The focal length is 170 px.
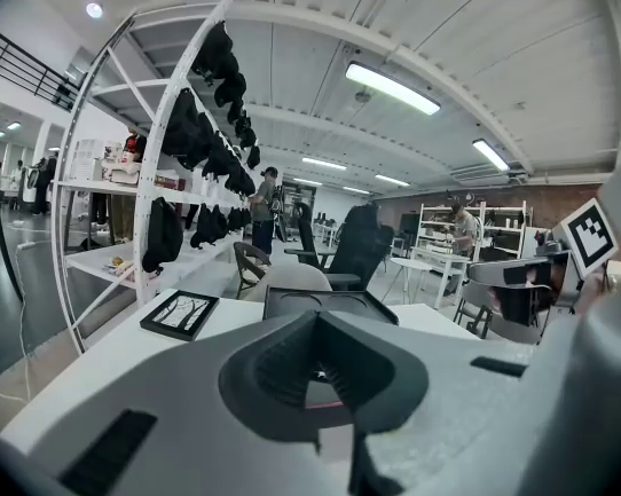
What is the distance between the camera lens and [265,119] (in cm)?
284.0

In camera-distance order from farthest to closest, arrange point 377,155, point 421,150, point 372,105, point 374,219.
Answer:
point 377,155 > point 421,150 > point 372,105 > point 374,219

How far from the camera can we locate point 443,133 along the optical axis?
2167 mm

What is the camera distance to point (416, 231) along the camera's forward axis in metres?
4.22

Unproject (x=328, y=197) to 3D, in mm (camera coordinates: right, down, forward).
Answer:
(478, -1351, 4473)

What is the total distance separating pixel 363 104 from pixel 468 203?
11.419 ft

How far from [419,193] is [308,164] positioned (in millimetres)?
3295

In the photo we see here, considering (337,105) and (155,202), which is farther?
(337,105)

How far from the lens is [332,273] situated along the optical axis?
1.30 meters

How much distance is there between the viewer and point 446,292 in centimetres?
253.2

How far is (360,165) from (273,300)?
4.86 meters

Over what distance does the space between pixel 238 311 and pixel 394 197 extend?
17.105 feet

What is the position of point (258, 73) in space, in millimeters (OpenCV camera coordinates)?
(-743, -2385, 1643)

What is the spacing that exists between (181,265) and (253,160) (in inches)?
67.97

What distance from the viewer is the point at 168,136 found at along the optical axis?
416mm

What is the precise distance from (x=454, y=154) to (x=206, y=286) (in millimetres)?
4825

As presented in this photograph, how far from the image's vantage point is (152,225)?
0.45 metres

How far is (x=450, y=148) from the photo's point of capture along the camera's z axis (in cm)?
253.5

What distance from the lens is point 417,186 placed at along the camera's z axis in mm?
4361

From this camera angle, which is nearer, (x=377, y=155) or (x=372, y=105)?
(x=372, y=105)

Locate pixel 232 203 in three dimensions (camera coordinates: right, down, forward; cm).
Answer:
(-75.5, -41.8, 153.5)

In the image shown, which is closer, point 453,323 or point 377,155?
point 453,323

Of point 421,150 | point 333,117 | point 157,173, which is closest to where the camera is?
point 157,173
